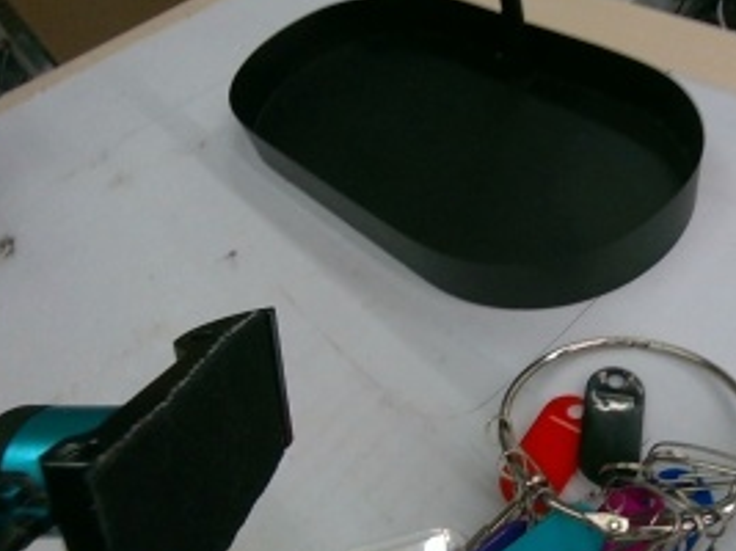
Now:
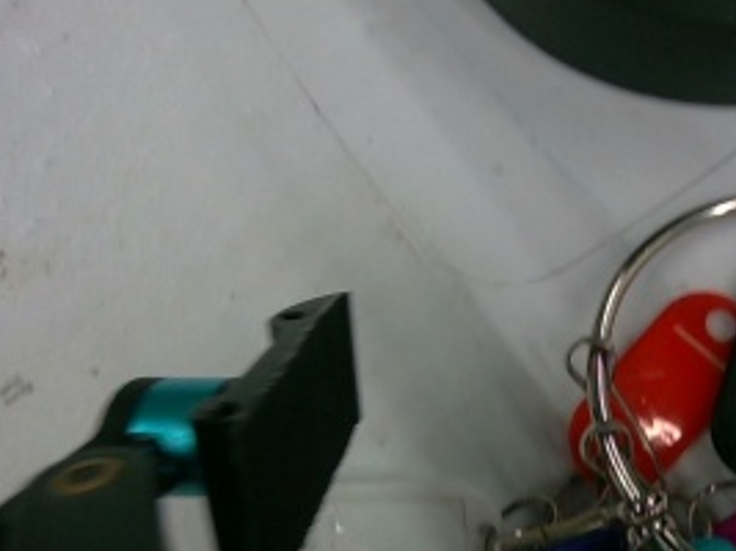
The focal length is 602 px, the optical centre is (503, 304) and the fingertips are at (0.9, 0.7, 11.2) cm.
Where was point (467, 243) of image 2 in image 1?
[429, 400]
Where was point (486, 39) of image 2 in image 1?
[429, 298]
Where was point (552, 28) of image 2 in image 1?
[461, 285]
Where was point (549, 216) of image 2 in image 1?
[473, 375]
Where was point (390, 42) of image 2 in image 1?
[376, 308]
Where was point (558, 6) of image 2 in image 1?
[460, 272]
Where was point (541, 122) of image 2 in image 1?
[464, 332]
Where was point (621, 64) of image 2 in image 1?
[499, 294]
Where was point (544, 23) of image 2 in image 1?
[457, 284]
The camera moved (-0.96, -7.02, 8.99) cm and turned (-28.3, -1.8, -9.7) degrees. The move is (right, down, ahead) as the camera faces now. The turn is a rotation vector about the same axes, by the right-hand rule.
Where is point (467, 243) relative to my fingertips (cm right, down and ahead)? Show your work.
Same point in image 1: (429, 400)
Lens distortion: small
Corrected for the turn = (429, 400) rotated by (28.3, 1.8, 9.7) degrees = (456, 82)
Parallax in y = 82 - 243 = -161 px
Pixels from centre = 82 - 304 = -222 px
Depth = (focal length * move down - pixels from centre * move ahead) / parallax = (602 * (-7.02) - (-222) * 8.99) / (-161) = (-4226.04 - (-1995.78)) / (-161) = -2230.26 / (-161) = 13.9 cm
Right of the camera = (x - centre x) * depth / focal length = (467 - 503) * 13.9 / 602 = -0.8 cm
Down from the camera = (y - centre y) * depth / focal length = (243 - 304) * 13.9 / 602 = -1.4 cm
Offset = (right, down, depth) - fingertips = (-0.8, -1.4, 13.9) - (0.9, 0.7, 11.2) = (-1.7, -2.1, 2.7) cm
Would closing now pinch that exact spot? no
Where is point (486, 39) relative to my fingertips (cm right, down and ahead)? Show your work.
Same point in image 1: (429, 298)
Lens distortion: small
Corrected for the turn = (429, 298) rotated by (28.3, 1.8, 9.7) degrees = (469, -39)
Parallax in y = -39 - 39 = -78 px
Pixels from centre = -39 - 304 = -343 px
Depth = (focal length * move down - pixels from centre * move ahead) / parallax = (602 * (-7.02) - (-343) * 8.99) / (-78) = (-4226.04 - (-3083.57)) / (-78) = -1142.47 / (-78) = 14.6 cm
Right of the camera = (x - centre x) * depth / focal length = (486 - 503) * 14.6 / 602 = -0.4 cm
Down from the camera = (y - centre y) * depth / focal length = (39 - 304) * 14.6 / 602 = -6.4 cm
Offset = (right, down, depth) - fingertips = (-0.4, -6.4, 14.6) - (0.9, 0.7, 11.2) = (-1.3, -7.1, 3.4) cm
Would closing now pinch that exact spot? no
